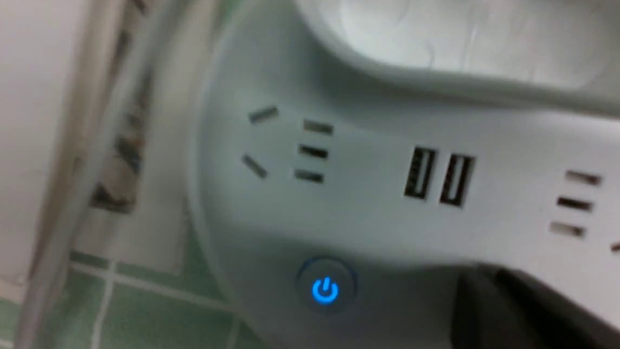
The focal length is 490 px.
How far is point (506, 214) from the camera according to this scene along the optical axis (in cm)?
11.9

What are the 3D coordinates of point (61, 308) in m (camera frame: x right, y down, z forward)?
(-0.089, 0.048, 0.176)

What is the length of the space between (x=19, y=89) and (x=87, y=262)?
69 millimetres

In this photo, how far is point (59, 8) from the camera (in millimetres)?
124

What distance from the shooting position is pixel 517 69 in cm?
11.8

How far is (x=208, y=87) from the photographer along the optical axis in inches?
5.02

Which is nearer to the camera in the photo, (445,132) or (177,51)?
(445,132)

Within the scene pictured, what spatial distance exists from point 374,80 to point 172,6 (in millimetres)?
66

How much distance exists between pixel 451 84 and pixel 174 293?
4.46 inches

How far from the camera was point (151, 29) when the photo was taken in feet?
0.453

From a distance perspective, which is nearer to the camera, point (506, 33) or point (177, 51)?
point (506, 33)

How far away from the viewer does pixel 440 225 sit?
122 mm

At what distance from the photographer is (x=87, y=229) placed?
0.165m

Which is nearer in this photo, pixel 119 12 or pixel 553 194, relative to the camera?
pixel 553 194

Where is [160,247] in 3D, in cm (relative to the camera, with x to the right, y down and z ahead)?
(-4.9, 2.4, 16.4)

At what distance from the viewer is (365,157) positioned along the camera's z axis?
122 mm

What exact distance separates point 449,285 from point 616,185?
4.5 centimetres

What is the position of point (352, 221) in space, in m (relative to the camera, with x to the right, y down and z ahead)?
(0.011, 0.012, 0.125)

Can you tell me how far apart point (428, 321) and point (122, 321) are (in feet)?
0.354

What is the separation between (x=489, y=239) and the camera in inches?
4.74

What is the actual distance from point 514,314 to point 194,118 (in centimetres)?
8.9
